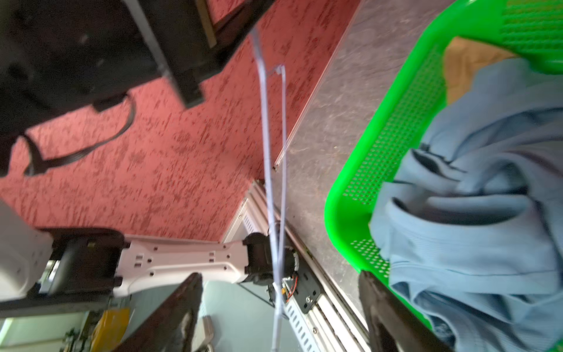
The arm's lateral step to align the jaws with the green basket at (372, 166) is 15 centimetres right.
The along-axis distance from the fingertips to the green basket at (372, 166) works out to 24 centimetres.
